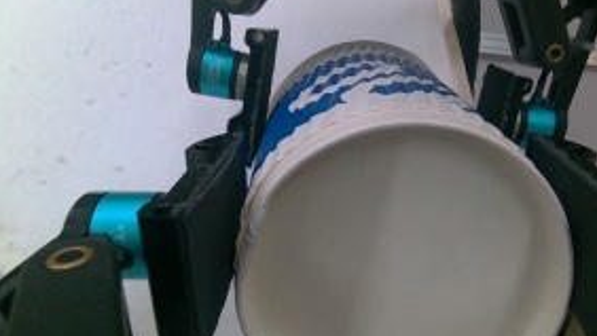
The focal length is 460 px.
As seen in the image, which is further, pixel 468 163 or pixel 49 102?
pixel 49 102

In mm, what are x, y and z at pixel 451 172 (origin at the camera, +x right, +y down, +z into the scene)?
(26, 1, 74)

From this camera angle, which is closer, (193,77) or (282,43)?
(193,77)

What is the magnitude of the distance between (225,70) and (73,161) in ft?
0.524

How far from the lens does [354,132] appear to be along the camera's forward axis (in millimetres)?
72

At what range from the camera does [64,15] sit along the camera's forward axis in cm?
33.1

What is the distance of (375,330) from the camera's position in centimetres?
8.3

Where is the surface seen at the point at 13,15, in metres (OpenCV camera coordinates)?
(-0.195, -0.105, 0.332)

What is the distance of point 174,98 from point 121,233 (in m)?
0.216

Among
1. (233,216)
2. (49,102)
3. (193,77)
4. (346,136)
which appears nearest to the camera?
(346,136)

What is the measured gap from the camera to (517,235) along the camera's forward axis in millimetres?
76

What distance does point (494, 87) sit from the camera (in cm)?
14.2

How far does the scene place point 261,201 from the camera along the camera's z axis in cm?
7.9

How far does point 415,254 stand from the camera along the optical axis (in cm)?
7.9

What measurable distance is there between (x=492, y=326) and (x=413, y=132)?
1.58 inches

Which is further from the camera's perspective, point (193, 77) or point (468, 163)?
point (193, 77)

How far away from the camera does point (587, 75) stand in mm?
1082

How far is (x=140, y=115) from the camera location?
0.277m

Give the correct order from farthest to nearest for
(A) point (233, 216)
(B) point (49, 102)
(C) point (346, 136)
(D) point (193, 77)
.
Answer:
1. (B) point (49, 102)
2. (D) point (193, 77)
3. (A) point (233, 216)
4. (C) point (346, 136)

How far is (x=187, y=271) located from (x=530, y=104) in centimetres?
11.7

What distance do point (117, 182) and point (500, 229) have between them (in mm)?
217

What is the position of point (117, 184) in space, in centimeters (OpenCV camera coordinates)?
(-9.4, 0.9, 25.0)
